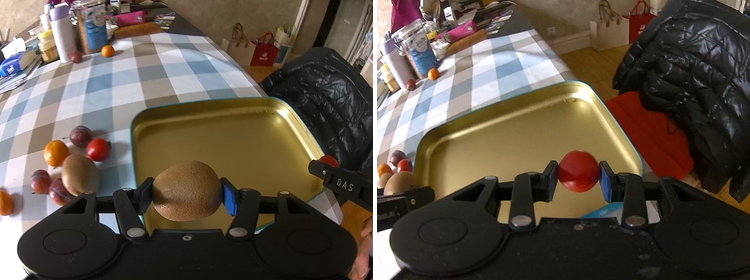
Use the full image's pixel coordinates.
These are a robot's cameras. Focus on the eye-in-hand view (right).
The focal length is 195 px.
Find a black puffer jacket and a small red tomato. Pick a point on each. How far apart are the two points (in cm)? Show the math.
Black puffer jacket: at (705, 82), depth ≈ 51.2 cm
Small red tomato: at (578, 173), depth ≈ 11.9 cm
Difference across the image ≈ 42.0 cm
Depth difference = 51.2 - 11.9 = 39.3 cm
Distance = sqrt(difference across the image^2 + depth difference^2) = sqrt(42.0^2 + 39.3^2) = 57.5 cm
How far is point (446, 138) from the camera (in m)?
0.28
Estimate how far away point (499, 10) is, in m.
0.97
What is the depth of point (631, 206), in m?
0.06
